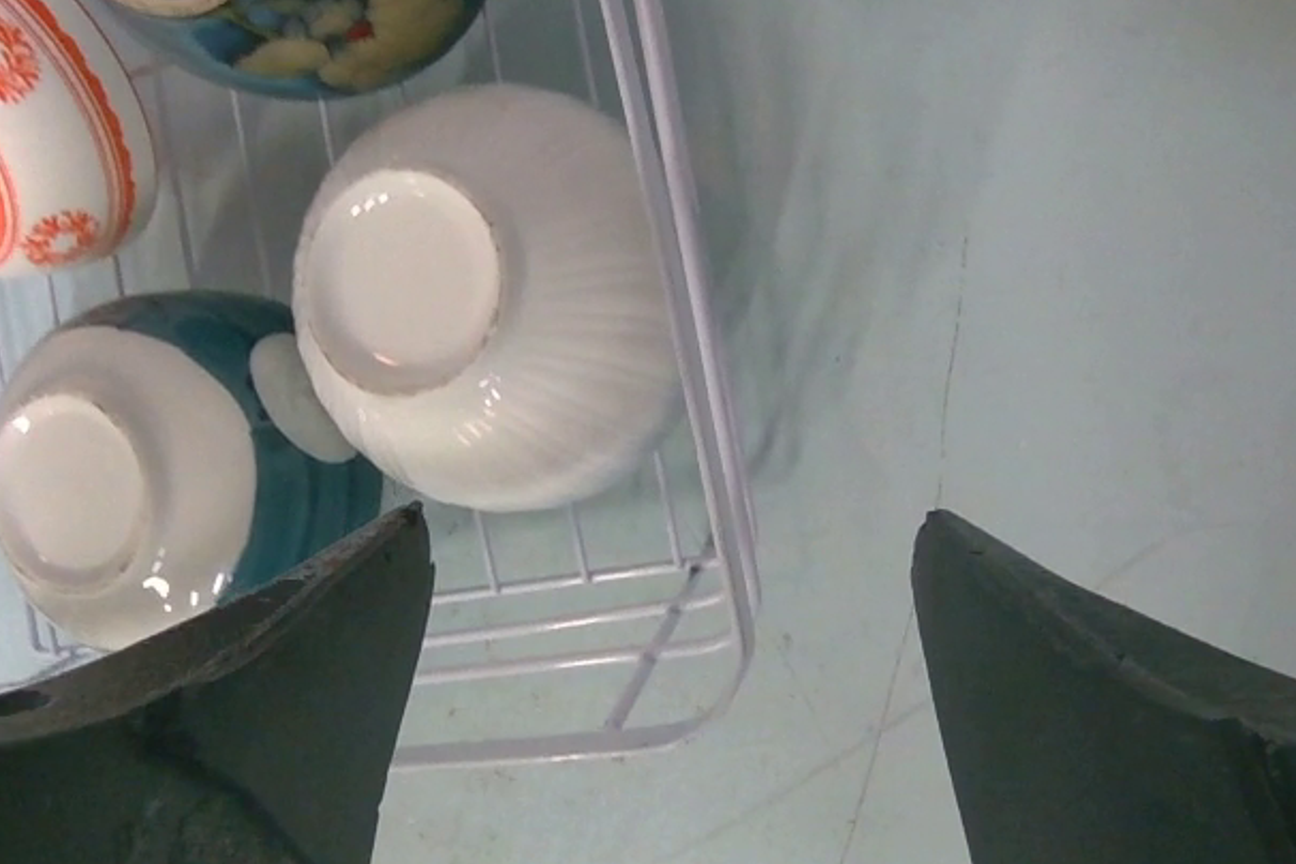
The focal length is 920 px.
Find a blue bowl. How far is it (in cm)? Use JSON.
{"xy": [302, 3], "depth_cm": 21.9}
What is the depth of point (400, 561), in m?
0.131
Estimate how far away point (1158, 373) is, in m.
0.250
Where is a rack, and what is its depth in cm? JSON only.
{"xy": [587, 655], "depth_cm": 29.7}
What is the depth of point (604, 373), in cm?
21.7
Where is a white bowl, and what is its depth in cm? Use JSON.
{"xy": [480, 287], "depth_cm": 20.5}
